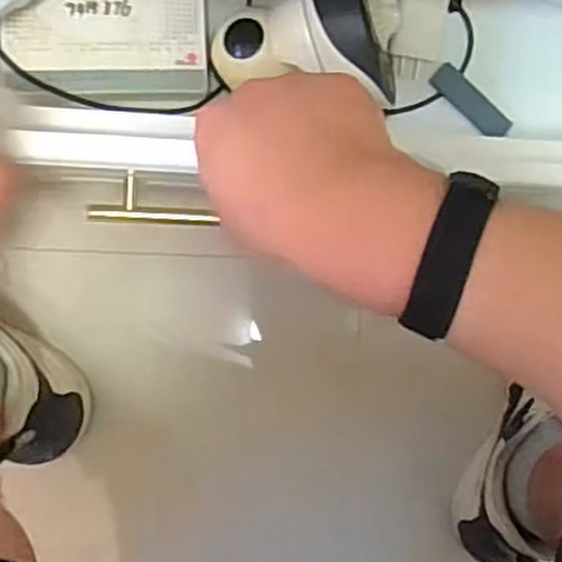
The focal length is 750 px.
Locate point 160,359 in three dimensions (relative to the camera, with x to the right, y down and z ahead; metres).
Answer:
(-0.162, 0.107, 1.072)

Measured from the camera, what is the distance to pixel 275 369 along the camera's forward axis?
1.025 m

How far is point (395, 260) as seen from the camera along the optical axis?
1.010 ft

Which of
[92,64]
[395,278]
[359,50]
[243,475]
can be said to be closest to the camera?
[395,278]

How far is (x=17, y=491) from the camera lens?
1033mm

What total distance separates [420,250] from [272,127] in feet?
0.315

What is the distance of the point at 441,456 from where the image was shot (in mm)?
873

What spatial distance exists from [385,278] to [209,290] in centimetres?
75.3

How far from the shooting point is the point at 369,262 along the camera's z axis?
313 mm

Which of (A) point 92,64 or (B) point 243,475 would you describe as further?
(B) point 243,475

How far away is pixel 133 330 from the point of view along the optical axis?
1.088 m

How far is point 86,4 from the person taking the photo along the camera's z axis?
0.547 metres

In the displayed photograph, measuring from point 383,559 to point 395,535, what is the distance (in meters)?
0.032

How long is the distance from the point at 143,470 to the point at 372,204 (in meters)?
0.818

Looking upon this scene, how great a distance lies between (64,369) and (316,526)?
41.3 cm

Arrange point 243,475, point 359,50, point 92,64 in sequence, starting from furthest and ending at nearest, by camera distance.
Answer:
point 243,475 > point 92,64 > point 359,50

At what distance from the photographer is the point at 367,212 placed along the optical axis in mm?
315

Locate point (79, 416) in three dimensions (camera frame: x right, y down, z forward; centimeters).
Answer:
(-17.6, 11.9, 70.1)

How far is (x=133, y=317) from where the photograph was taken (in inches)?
42.85

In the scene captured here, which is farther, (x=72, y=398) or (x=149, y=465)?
(x=149, y=465)

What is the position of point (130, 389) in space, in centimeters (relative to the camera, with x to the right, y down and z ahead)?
(-20.2, 14.7, 107.1)

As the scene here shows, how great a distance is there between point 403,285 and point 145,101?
0.319m
